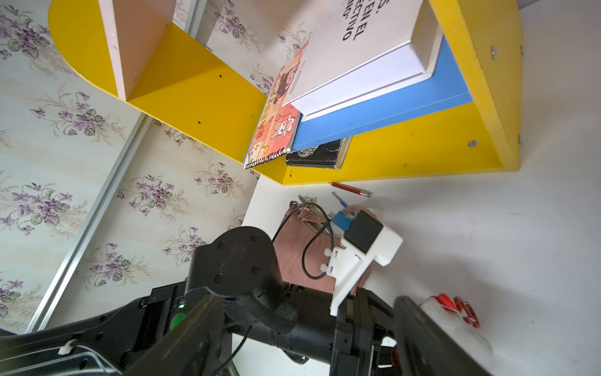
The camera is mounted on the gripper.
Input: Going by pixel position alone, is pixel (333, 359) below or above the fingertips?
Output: below
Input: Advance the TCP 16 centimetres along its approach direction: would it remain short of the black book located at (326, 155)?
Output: yes
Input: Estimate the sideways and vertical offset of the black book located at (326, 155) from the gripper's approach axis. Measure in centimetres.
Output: right 5.1 centimetres and down 6.6 centimetres
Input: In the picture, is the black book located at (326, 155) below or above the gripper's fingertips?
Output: above
